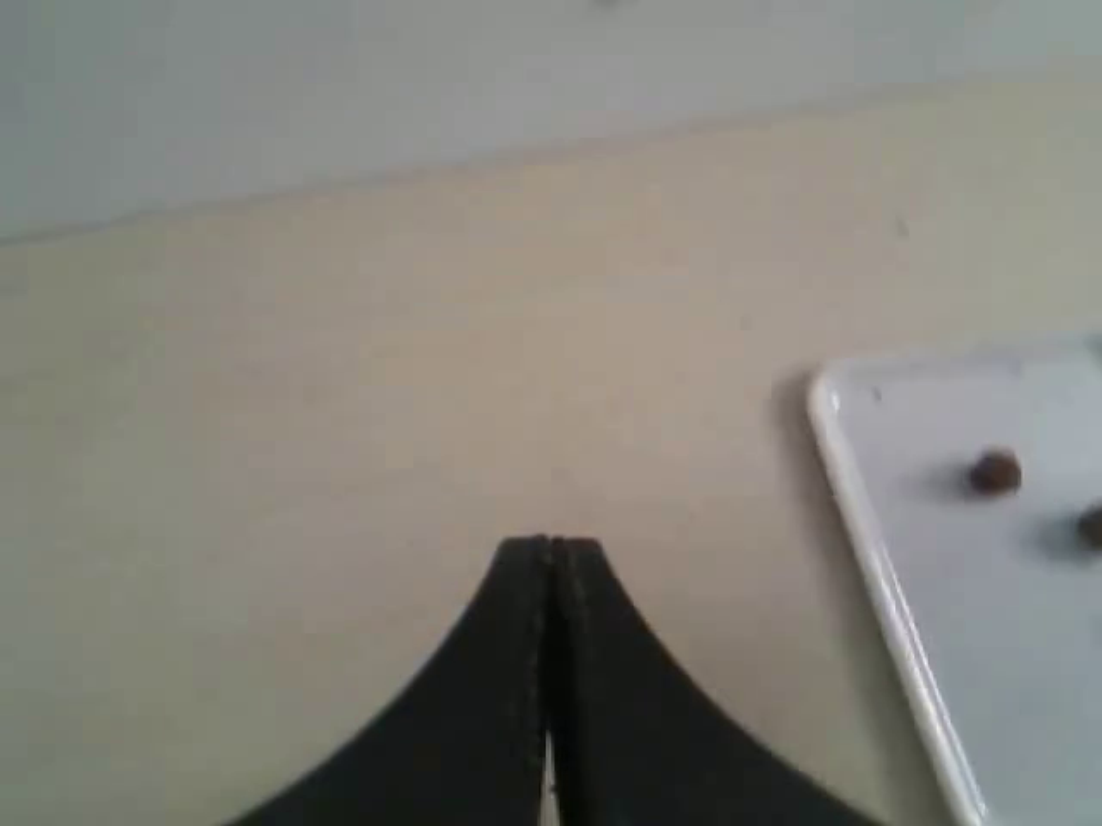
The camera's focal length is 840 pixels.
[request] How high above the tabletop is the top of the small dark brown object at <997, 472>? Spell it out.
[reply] Twenty millimetres
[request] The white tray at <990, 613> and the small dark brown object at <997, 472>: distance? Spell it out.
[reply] Sixty-nine millimetres
